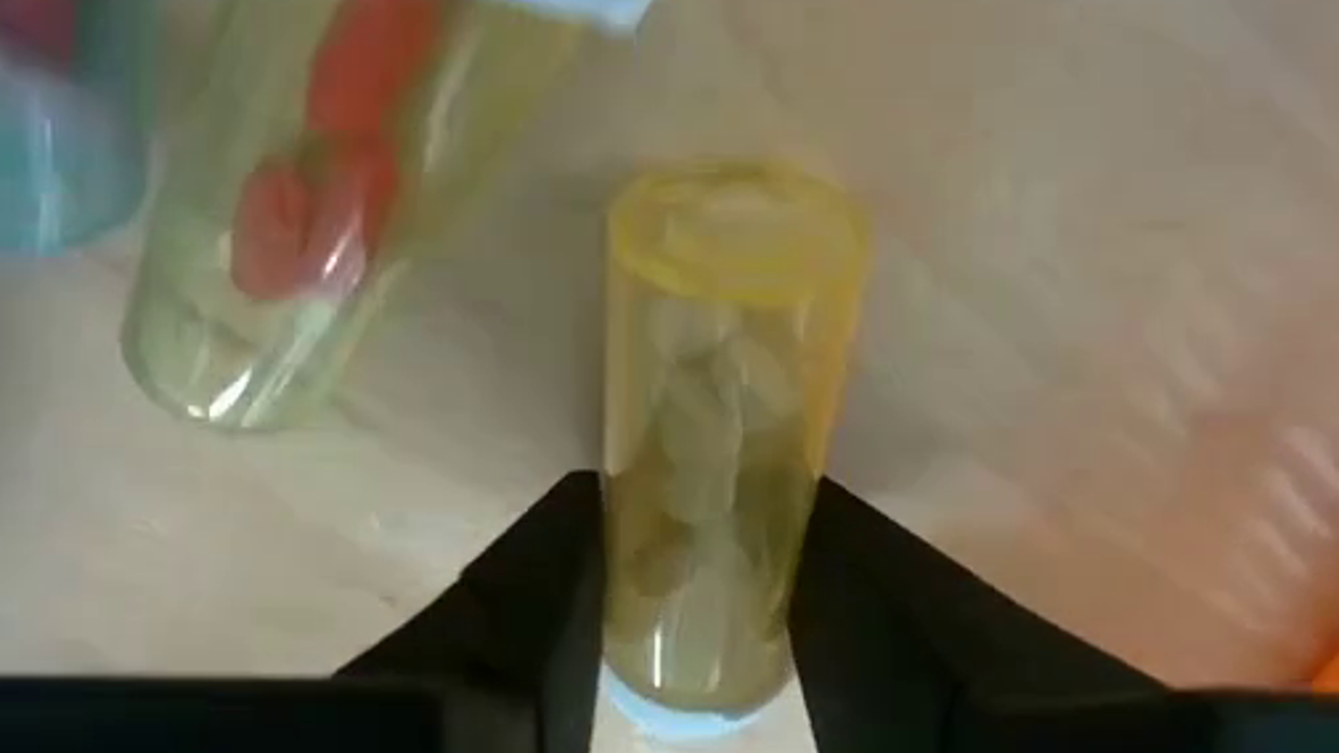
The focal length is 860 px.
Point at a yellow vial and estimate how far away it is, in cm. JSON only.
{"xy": [711, 406], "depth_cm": 9.1}
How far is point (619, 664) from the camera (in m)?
0.10
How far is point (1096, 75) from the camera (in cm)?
8.3
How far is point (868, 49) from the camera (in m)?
0.08
